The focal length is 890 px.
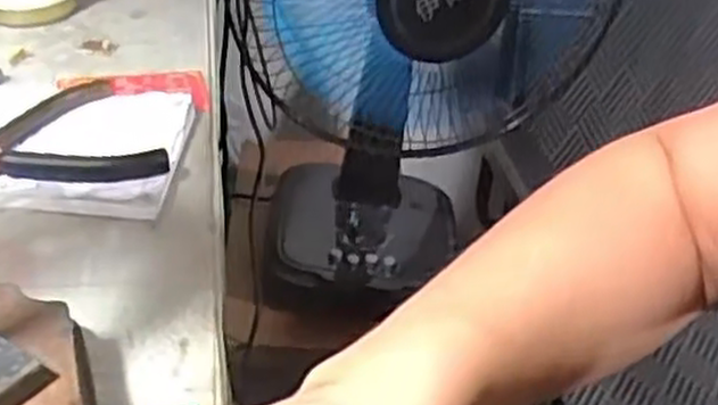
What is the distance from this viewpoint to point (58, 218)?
423 millimetres

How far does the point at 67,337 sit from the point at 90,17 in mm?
354

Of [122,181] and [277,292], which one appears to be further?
[277,292]

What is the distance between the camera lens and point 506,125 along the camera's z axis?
82.9 cm

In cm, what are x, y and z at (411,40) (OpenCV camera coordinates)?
(4.0, -12.5, 69.1)

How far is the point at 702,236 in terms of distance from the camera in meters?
0.36

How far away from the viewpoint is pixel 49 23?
1.985ft

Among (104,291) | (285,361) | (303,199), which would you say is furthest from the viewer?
(303,199)

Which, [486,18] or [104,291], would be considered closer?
[104,291]

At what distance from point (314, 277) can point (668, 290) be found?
530 mm

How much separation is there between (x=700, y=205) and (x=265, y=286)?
1.840ft

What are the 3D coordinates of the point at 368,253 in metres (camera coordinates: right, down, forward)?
(0.009, 0.050, 0.878)

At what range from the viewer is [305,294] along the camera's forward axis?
0.86 m

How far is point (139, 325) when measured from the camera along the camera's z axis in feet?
1.21

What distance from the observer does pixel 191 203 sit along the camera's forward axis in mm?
443

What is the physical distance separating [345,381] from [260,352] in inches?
22.39

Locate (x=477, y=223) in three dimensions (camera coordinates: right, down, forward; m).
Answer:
(0.168, 0.030, 1.269)

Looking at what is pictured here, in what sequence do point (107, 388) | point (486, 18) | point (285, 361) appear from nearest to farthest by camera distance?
point (107, 388) < point (486, 18) < point (285, 361)

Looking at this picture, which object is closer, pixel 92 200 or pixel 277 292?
pixel 92 200

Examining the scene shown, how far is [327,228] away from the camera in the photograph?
103.4 cm

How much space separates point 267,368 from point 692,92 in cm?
67.9

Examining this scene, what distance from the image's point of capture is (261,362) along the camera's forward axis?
32.42 inches

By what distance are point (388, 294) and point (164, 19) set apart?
365 millimetres
